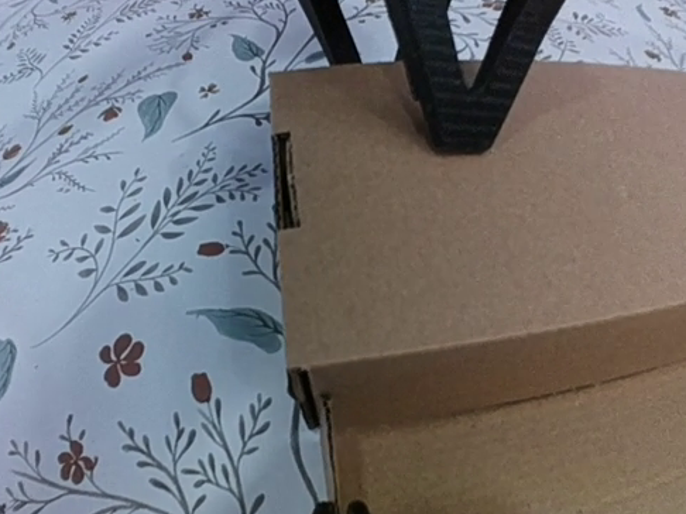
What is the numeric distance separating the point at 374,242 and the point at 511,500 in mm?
78

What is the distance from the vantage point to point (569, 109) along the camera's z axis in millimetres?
123

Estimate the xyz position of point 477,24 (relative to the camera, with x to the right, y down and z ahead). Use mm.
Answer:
(76, -132, 245)

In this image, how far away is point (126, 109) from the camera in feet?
0.683

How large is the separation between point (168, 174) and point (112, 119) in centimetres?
5.7

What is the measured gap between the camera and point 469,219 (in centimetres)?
10.1

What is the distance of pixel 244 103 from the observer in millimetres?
205

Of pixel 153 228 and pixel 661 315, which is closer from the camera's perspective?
pixel 661 315

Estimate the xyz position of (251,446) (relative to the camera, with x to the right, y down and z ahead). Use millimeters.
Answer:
(-25, 52, 124)

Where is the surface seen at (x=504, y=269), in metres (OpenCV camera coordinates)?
(0.033, 0.002, 0.094)

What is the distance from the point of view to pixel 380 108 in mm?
121

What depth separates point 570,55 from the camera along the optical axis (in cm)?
23.1

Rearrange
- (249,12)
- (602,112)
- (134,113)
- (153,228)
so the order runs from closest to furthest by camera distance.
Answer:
(602,112)
(153,228)
(134,113)
(249,12)

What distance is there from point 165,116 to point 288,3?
0.377ft

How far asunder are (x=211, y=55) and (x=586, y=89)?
7.18 inches

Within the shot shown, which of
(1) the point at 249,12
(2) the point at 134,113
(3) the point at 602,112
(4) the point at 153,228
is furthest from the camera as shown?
(1) the point at 249,12

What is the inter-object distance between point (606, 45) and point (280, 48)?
0.624ft

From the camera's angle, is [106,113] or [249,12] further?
[249,12]

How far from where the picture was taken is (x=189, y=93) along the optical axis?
0.211m

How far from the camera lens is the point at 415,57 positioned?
99 millimetres

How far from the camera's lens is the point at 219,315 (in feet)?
0.481

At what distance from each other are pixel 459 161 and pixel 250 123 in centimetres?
11.5

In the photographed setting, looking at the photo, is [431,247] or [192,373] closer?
[431,247]
